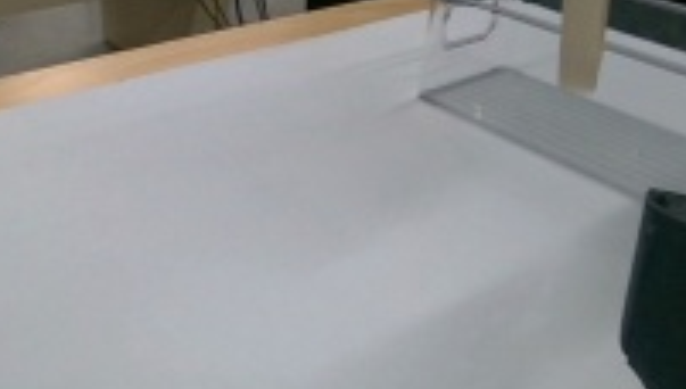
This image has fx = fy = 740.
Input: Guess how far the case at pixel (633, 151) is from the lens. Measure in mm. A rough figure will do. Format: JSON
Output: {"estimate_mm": 450}
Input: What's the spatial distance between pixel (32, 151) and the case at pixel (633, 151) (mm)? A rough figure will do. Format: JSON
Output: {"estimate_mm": 336}
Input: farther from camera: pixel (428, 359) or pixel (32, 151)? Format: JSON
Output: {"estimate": "pixel (32, 151)"}
